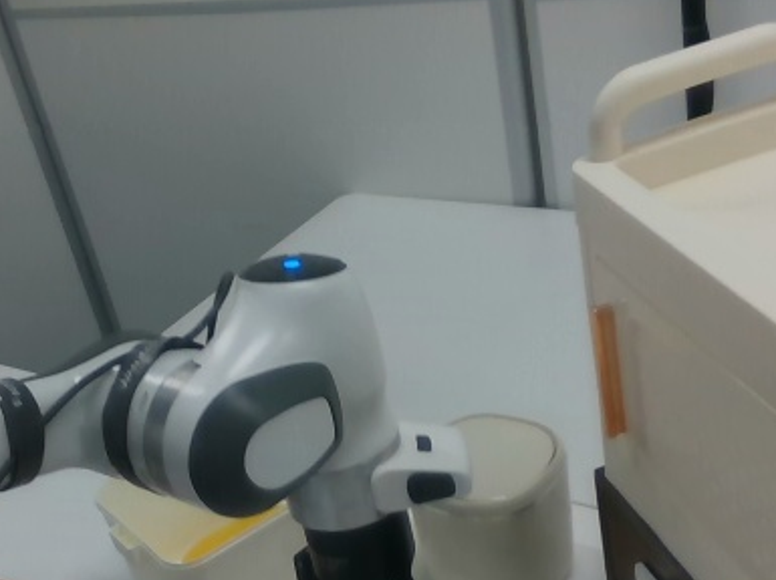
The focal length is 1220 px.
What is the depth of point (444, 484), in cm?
81.2
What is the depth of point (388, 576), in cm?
84.8
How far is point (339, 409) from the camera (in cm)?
77.4
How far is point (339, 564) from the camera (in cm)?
84.3
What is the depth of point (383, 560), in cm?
84.2
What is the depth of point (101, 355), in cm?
79.2
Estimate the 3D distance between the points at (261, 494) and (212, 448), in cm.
4.4
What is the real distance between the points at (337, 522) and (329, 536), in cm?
2.3
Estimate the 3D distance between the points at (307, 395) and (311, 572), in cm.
23.5
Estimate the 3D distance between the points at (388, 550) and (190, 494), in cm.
17.5
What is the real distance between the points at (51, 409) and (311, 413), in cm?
16.4
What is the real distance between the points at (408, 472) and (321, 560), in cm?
9.6
